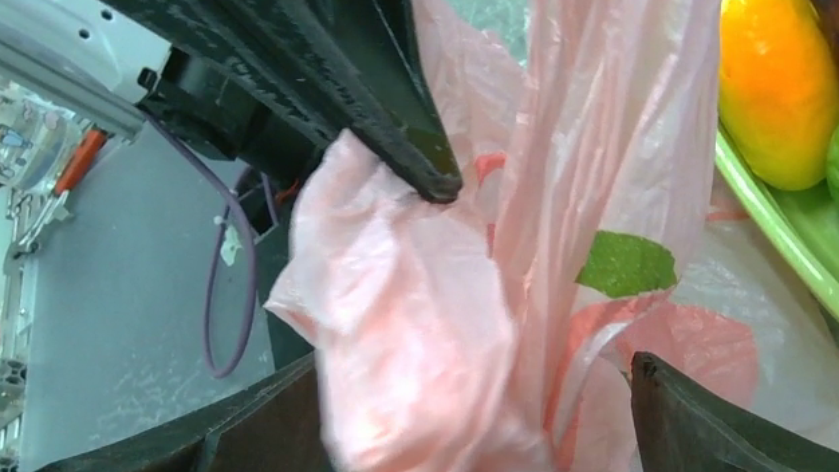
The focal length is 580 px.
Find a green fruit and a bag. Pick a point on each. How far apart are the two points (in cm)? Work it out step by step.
Green fruit: at (626, 264), depth ≈ 10.6 cm
Bag: at (463, 374), depth ≈ 9.8 cm
Difference in the image plane ≈ 3.5 cm
Depth difference = 10.6 - 9.8 = 0.8 cm
Total distance = √(difference in the image plane² + depth difference²) = √(3.5² + 0.8²) = 3.6 cm
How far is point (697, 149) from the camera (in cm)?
10.4
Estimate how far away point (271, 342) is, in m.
0.471
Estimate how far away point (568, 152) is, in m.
0.103
